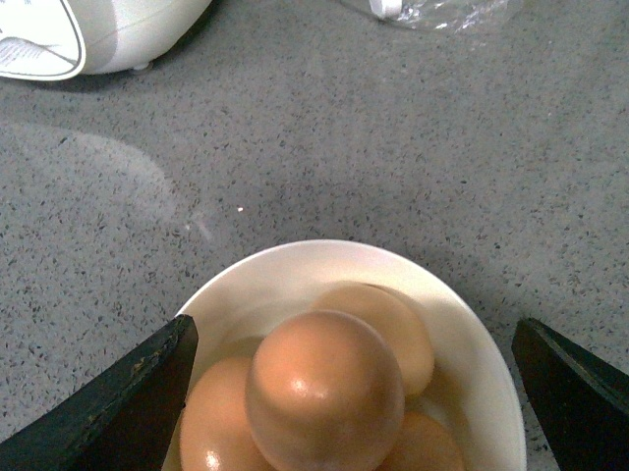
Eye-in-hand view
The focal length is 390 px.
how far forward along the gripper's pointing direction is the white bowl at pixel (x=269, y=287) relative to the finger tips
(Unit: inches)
1.8 in
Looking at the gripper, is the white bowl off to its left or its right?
left
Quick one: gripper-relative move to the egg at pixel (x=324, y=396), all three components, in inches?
left 0.2 in, down 0.1 in, back 0.8 in
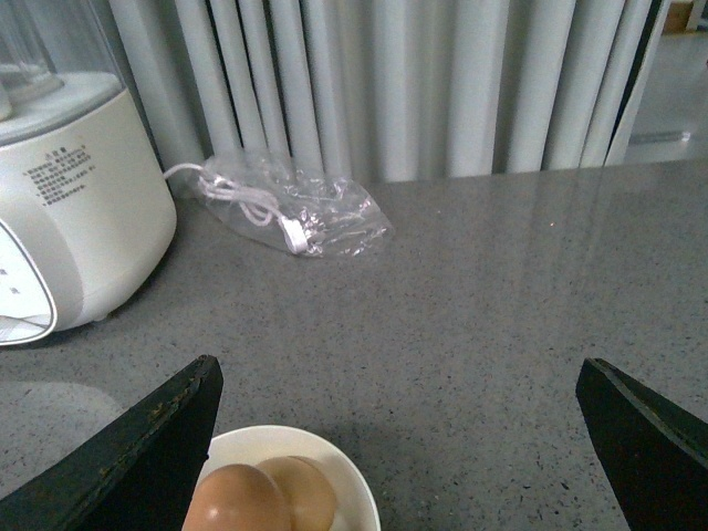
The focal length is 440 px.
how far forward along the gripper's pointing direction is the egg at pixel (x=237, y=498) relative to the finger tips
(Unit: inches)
1.0 in
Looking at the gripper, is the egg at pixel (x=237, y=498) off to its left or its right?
left
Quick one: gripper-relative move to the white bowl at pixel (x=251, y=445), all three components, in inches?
left 2.5 in, down 4.9 in, forward 3.1 in
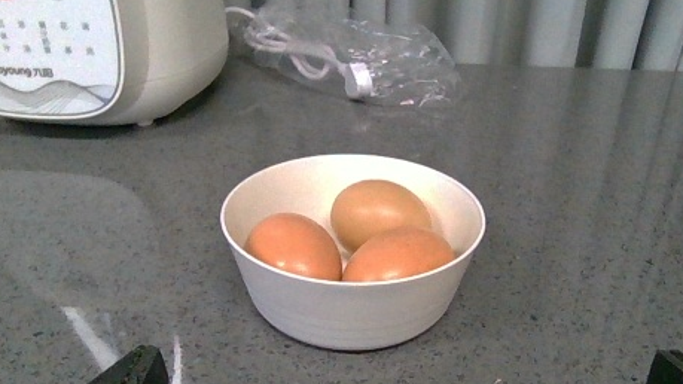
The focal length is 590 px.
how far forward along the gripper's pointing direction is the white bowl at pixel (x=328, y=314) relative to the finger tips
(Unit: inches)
4.4 in
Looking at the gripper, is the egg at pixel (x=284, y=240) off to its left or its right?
left
